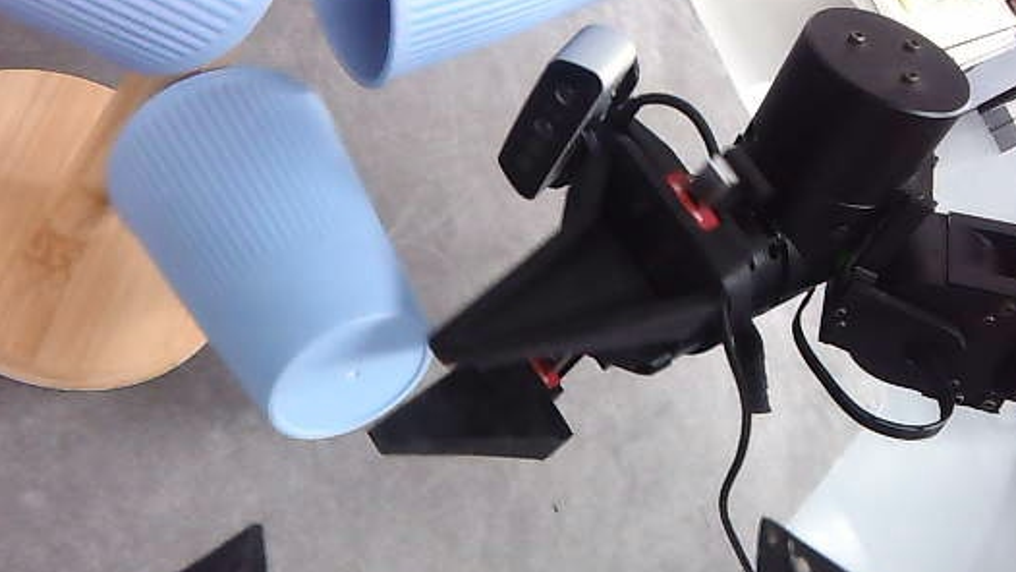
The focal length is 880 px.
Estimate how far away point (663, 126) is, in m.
0.79
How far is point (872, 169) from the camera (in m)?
0.27
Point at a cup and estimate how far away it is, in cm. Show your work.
Location: (238, 186)
Edges: (171, 87), (395, 405)
Apparent span = sqrt((395 - 171)^2 + (405 - 87)^2) = 389 px
True span: about 12.5 cm
Depth = focal length * true span / apparent span = 880 * 12.5 / 389 = 28.3 cm
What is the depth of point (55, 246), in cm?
37.9
